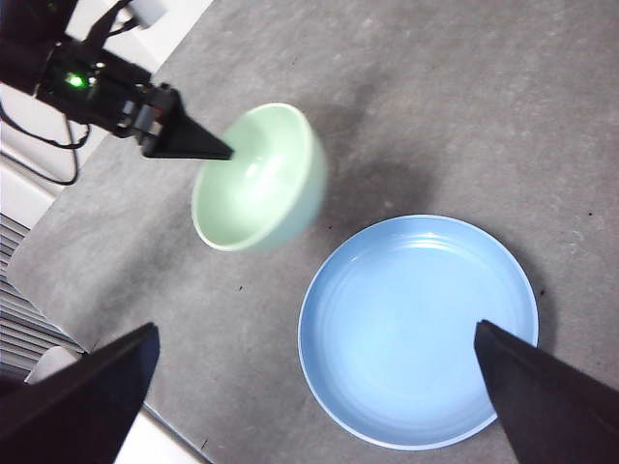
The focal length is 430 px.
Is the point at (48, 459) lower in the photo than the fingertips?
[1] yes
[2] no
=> 1
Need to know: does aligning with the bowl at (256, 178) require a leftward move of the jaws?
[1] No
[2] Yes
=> 2
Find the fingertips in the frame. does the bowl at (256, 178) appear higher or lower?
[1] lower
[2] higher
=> 2
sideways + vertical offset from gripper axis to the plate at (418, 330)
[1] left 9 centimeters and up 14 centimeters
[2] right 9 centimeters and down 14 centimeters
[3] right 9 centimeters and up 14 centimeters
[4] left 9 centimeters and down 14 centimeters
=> 2
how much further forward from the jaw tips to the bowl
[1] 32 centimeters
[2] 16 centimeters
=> 1
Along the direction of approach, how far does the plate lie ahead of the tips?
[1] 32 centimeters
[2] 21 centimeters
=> 2
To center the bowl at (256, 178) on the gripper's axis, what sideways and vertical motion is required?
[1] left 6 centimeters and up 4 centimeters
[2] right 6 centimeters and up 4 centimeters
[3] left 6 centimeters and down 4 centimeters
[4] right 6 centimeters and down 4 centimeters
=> 3
